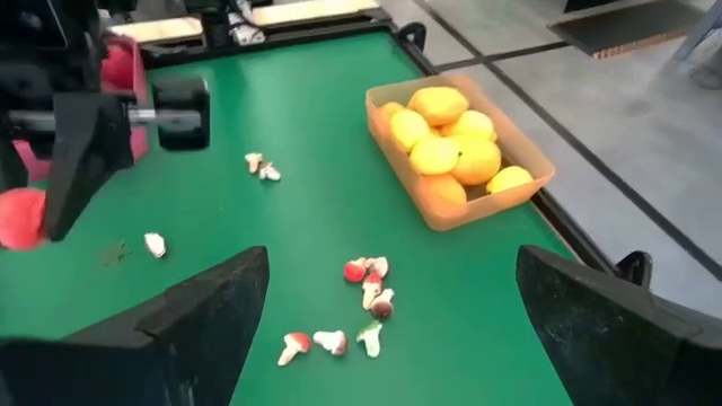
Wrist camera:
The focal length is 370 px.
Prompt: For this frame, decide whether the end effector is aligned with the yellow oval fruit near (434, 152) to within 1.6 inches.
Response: nope

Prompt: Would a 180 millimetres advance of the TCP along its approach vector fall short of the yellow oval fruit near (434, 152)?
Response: yep

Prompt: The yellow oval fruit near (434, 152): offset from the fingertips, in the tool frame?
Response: right by 3.4 inches, down by 2.0 inches, forward by 14.7 inches

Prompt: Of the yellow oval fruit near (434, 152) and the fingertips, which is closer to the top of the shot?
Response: the yellow oval fruit near (434, 152)

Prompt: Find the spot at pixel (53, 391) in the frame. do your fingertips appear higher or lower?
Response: higher

